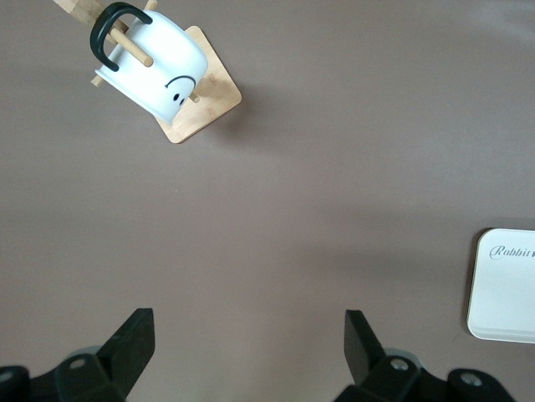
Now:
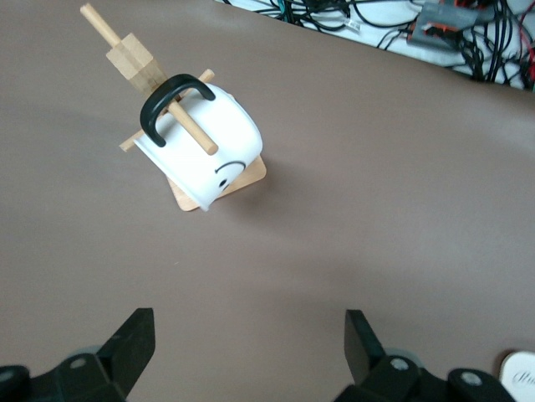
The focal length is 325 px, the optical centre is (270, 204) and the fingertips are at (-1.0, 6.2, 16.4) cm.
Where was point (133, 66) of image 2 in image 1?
[71, 1]
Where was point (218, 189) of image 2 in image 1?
[174, 103]
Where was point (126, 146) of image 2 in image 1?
[96, 81]
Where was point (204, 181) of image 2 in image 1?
[158, 96]
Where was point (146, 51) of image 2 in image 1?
out of view
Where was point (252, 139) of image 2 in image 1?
[194, 54]
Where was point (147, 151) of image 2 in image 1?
[108, 79]
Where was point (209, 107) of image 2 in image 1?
[150, 31]
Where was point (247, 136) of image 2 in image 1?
[188, 51]
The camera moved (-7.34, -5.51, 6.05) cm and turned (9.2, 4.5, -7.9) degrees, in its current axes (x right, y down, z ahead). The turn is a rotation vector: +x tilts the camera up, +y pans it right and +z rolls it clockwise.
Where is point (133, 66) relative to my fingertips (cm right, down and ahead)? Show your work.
Match in image 1: (71, 1)
Lens distortion: small
Corrected for the turn = (71, 1) rotated by (-9.2, -4.5, 7.9) degrees = (80, 35)
Disparity in x = 80 - 133 = -53 px
Pixels from centre = 80 - 270 = -190 px
Depth = (focal length * move right - pixels from centre * move ahead) / disparity = (325 * (-7.34) - (-190) * 6.05) / (-53) = (-2385.5 - (-1149.5)) / (-53) = -1236 / (-53) = 23.3 cm
Right of the camera = (x - centre x) * depth / focal length = (133 - 270) * 23.3 / 325 = -9.8 cm
Down from the camera = (y - centre y) * depth / focal length = (66 - 204) * 23.3 / 325 = -9.9 cm
Offset = (right, down, depth) - fingertips = (-9.8, -9.9, 23.3) - (-1.0, 6.2, 16.4) = (-8.8, -16.1, 6.9) cm
If I closed now, would that point be between the fingertips? no
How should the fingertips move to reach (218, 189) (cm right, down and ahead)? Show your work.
Match in image 1: (174, 103)
Lens distortion: small
Corrected for the turn = (174, 103) rotated by (-9.2, -4.5, 7.9) degrees = (161, 142)
Disparity in x = 161 - 218 = -57 px
Pixels from centre = 161 - 270 = -109 px
Depth = (focal length * move right - pixels from centre * move ahead) / disparity = (325 * (-7.34) - (-109) * 6.05) / (-57) = (-2385.5 - (-659.45)) / (-57) = -1726.05 / (-57) = 30.3 cm
Right of the camera = (x - centre x) * depth / focal length = (218 - 270) * 30.3 / 325 = -4.8 cm
Down from the camera = (y - centre y) * depth / focal length = (189 - 204) * 30.3 / 325 = -1.4 cm
Offset = (right, down, depth) - fingertips = (-4.8, -1.4, 30.3) - (-1.0, 6.2, 16.4) = (-3.8, -7.6, 13.9) cm
If I closed now, would that point be between the fingertips? no
